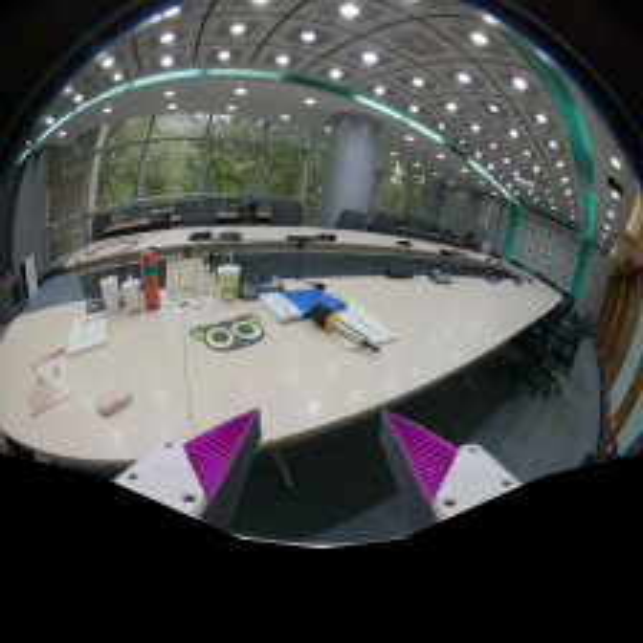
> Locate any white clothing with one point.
Not found
> At which pixel can you see a red bottle, and how far away, in metres?
column 150, row 282, 0.74 m
> At which pixel can you see any cup, and how far away, in metres?
column 231, row 279, 0.88 m
> What is the direct line distance between the point at column 483, row 282 and the point at column 518, row 262?
7.63 m
> Give the pixel coordinates of a large pale curved table.
column 432, row 340
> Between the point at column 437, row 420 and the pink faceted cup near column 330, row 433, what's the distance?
Pink faceted cup not found
